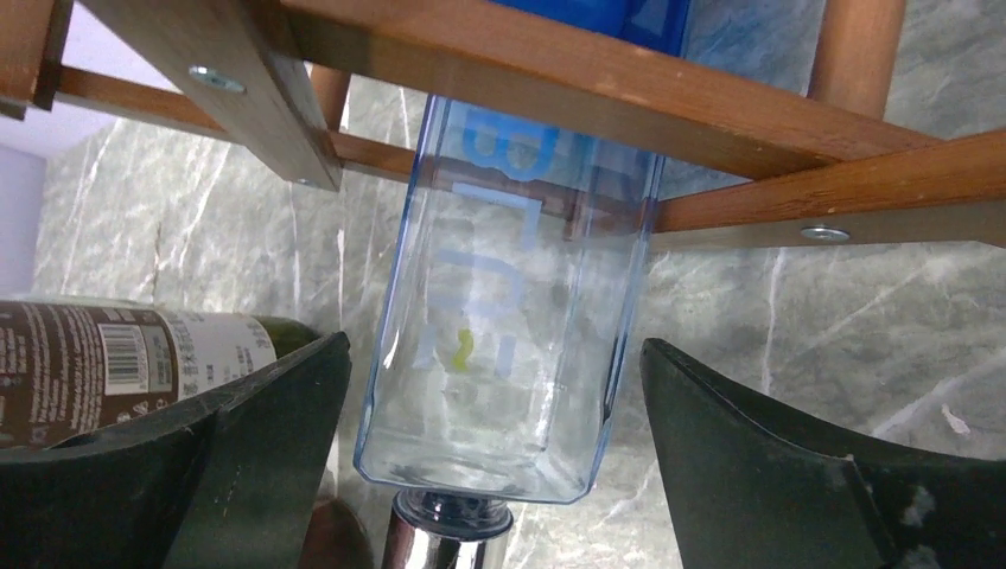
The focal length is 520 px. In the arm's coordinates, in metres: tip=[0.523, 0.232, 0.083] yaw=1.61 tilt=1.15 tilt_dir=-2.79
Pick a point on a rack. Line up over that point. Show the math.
Rack: pixel (857, 183)
Going straight down, the gripper lands at: (492, 346)
Gap right in the image ≈ 0.091 m
Gap up in the image ≈ 0.020 m
Image right, in the arm's axes = (cos(yaw), sin(yaw)) = (cos(1.61), sin(1.61)) = (-0.039, 0.999)
Image up, in the arm's axes = (-sin(yaw), cos(yaw)) = (-0.999, -0.039)
Move = gap right × image right + gap up × image up = 0.091 × (-0.039, 0.999) + 0.020 × (-0.999, -0.039) = (-0.024, 0.090) m
New position = tip + move = (0.523, 0.232) + (-0.024, 0.090) = (0.499, 0.322) m
Distance to move = √((-0.024)² + 0.090²) = 0.093 m
Already lined up (within 0.02 m)? 0.093 ≥ 0.02, so no
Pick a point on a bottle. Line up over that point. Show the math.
Bottle: pixel (102, 358)
Going straight down, the gripper lands at: (492, 346)
Gap right in the image ≈ -0.144 m
Gap up in the image ≈ -0.002 m
Image right, in the arm's axes = (cos(yaw), sin(yaw)) = (cos(1.61), sin(1.61)) = (-0.039, 0.999)
Image up, in the arm's axes = (-sin(yaw), cos(yaw)) = (-0.999, -0.039)
Move = gap right × image right + gap up × image up = -0.144 × (-0.039, 0.999) + (-0.002) × (-0.999, -0.039) = (0.008, -0.144) m
New position = tip + move = (0.523, 0.232) + (0.008, -0.144) = (0.531, 0.088) m
Distance to move = √(0.008² + (-0.144)²) = 0.144 m
Already lined up (within 0.02 m)? 0.144 ≥ 0.02, so no
